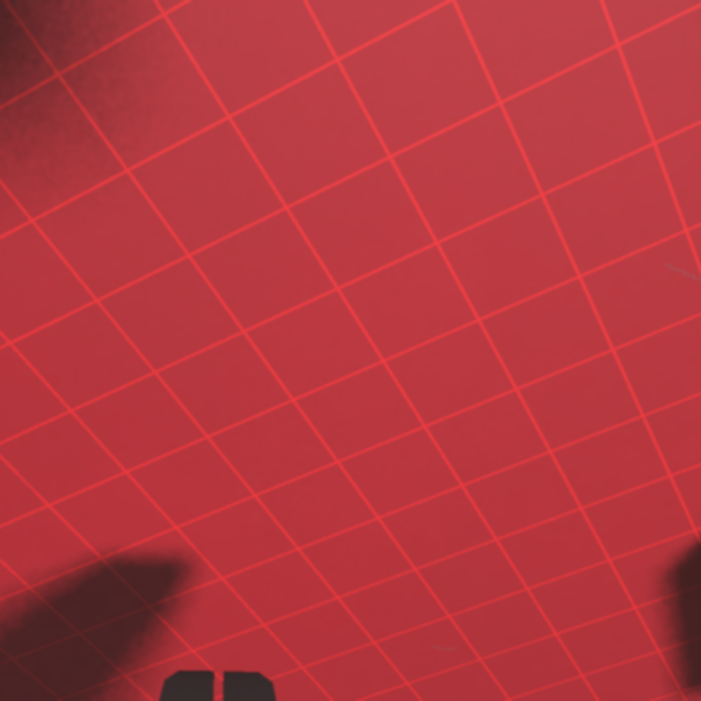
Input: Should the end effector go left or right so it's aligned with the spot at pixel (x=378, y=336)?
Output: right
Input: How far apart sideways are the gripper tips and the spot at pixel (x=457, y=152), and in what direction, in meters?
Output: 0.025 meters right
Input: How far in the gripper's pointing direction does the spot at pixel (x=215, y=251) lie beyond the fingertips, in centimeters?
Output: 2.8 centimeters
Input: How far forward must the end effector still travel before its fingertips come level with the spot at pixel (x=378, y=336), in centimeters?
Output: 2.9 centimeters
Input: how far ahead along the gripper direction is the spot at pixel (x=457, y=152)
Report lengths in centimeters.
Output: 2.9 centimeters
